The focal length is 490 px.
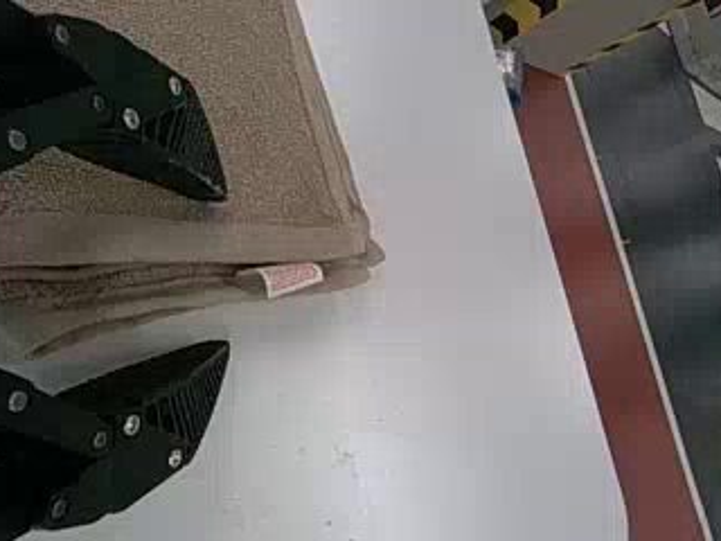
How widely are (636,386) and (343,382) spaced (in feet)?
8.829

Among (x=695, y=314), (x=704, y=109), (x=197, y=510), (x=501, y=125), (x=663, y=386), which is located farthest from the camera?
(x=704, y=109)

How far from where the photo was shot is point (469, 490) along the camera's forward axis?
0.289 m

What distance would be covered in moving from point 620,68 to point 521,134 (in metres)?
1.980

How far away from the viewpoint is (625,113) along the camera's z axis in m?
3.374

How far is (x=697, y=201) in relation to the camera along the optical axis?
4119mm

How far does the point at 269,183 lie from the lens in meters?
0.236

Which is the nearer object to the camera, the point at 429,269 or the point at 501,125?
the point at 429,269

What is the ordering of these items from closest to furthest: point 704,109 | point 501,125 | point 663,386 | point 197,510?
1. point 197,510
2. point 501,125
3. point 663,386
4. point 704,109

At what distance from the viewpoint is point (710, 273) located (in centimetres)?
382.6

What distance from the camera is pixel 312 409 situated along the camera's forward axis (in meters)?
0.236

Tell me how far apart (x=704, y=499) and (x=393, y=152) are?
10.732ft

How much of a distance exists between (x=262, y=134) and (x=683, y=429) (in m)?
3.210

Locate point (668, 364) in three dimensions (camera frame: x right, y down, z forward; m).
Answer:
(1.813, 0.553, 2.731)

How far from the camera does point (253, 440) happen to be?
21.5 cm

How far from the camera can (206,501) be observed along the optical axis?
197mm

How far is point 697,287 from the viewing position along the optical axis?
11.456 feet

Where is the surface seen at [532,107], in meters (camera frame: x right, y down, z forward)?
(0.880, -0.834, 2.421)

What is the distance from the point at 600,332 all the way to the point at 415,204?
7.730 feet

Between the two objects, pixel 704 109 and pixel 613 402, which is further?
pixel 704 109

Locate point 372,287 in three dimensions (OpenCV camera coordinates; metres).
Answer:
(0.008, 0.010, 0.279)

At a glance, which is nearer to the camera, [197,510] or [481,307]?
[197,510]

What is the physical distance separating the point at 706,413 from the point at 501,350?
11.338 ft
